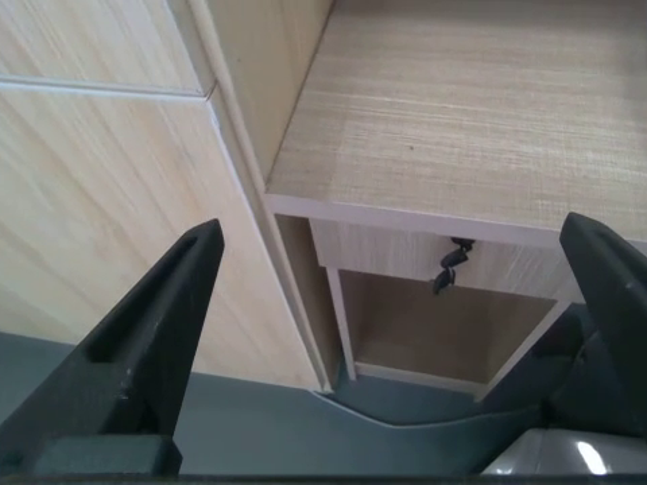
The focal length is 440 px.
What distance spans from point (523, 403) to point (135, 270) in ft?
2.659

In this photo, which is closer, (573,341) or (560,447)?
(560,447)

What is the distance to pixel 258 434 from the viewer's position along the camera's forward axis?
94.7 centimetres

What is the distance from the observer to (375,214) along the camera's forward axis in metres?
0.369

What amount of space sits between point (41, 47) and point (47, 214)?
0.228 m

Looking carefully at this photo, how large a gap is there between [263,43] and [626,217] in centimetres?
30.9

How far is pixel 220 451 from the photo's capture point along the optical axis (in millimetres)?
937

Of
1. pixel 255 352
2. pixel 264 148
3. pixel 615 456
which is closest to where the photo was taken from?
pixel 264 148

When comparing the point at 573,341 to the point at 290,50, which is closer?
the point at 290,50

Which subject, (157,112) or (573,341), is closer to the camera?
(157,112)

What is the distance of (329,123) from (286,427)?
73.7 cm

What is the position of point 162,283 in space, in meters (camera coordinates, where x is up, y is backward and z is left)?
(-0.009, -0.104, 0.037)

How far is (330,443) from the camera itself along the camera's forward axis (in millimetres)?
921

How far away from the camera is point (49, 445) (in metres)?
0.067

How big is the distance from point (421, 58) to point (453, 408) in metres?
0.740

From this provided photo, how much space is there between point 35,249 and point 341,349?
558 millimetres

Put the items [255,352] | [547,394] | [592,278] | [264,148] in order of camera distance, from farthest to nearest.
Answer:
[547,394]
[255,352]
[264,148]
[592,278]

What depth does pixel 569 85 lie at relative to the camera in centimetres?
42.1

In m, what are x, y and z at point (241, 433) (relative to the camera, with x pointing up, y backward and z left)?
(-0.406, -0.952, 0.174)

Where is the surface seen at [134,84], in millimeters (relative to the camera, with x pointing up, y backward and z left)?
(98, -286, 118)

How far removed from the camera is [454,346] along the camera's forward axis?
0.869m

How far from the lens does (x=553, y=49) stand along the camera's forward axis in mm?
452

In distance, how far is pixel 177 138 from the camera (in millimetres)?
322
